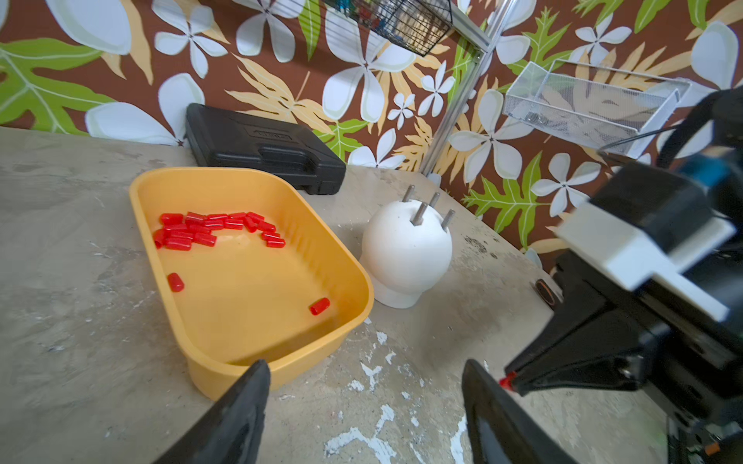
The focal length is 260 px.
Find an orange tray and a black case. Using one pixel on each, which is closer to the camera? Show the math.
Orange tray: at (241, 318), depth: about 24.8 cm
Black case: at (233, 139), depth: about 39.1 cm
Comparison: 24.8 < 39.1
Closer: orange tray
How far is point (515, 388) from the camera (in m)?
0.18
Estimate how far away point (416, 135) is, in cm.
84.3
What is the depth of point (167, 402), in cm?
18.3
